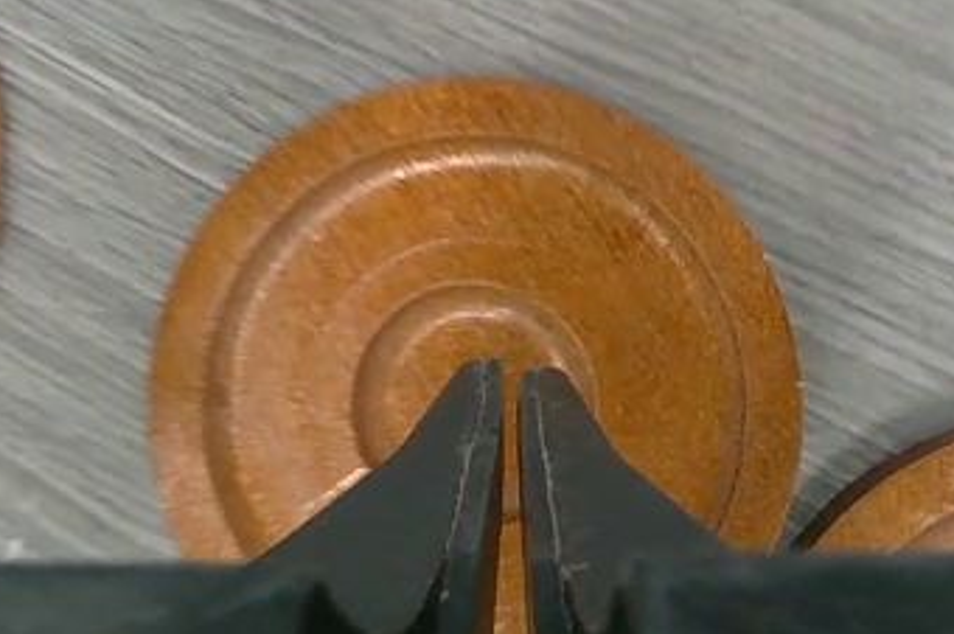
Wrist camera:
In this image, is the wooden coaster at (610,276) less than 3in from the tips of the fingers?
Yes
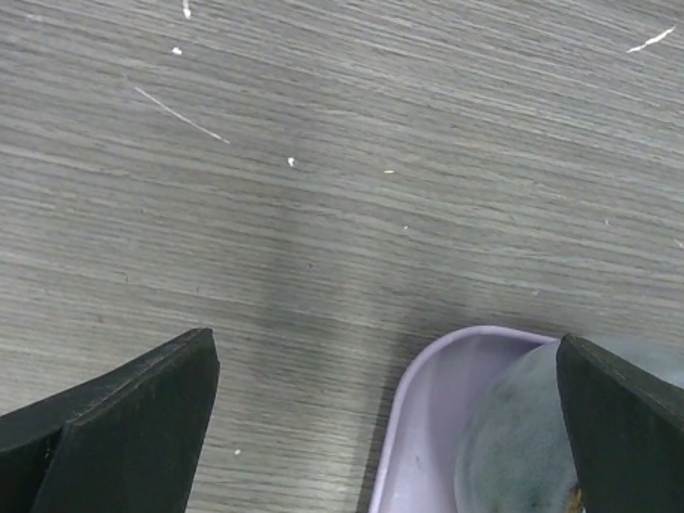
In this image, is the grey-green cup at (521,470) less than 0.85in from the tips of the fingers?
No
